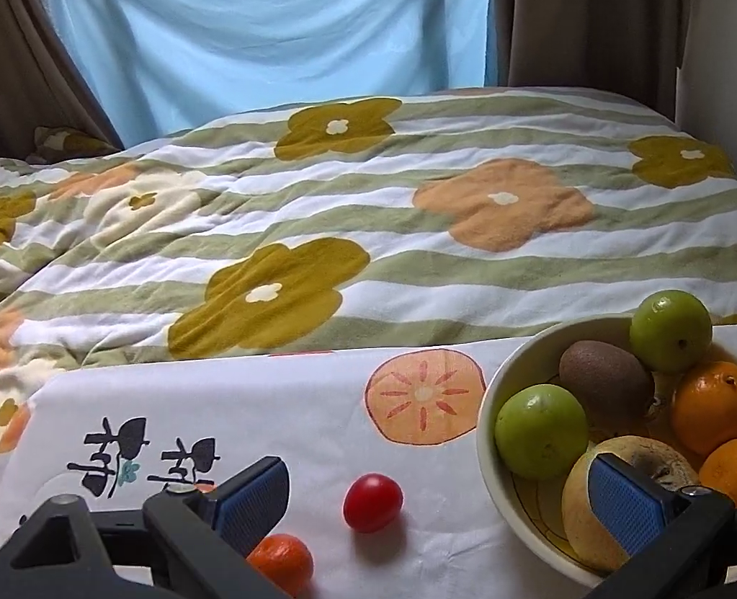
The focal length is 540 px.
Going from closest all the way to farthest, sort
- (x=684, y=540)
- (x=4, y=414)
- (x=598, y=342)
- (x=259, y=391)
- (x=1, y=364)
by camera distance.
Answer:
(x=684, y=540) < (x=598, y=342) < (x=259, y=391) < (x=4, y=414) < (x=1, y=364)

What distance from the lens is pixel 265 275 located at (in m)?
0.785

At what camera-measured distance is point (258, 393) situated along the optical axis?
380 millimetres

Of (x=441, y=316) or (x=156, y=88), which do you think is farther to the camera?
(x=156, y=88)

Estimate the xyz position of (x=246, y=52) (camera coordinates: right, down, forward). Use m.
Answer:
(-0.375, -0.725, 1.437)

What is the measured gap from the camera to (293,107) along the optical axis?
1.270 metres

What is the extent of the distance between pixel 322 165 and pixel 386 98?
289mm

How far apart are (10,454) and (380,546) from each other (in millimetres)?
317

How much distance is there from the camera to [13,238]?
0.991 m

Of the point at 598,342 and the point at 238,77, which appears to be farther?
the point at 238,77

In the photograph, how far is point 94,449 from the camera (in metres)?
0.358

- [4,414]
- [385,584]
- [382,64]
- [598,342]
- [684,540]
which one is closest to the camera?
[684,540]

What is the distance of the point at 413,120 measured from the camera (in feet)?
3.651

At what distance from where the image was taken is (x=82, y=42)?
1.365 m

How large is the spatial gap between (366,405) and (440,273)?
0.401m

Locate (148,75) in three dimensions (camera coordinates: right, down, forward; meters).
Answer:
(-0.694, -0.693, 1.460)

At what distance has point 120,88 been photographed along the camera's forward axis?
147.8 centimetres

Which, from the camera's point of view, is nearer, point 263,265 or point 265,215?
point 263,265

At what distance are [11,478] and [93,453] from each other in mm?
84

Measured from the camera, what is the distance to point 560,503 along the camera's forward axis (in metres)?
0.264

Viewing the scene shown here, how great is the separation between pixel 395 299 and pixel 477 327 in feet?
0.369

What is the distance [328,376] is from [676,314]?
23.9 centimetres

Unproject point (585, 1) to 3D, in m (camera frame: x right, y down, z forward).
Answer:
(0.536, -0.799, 1.169)
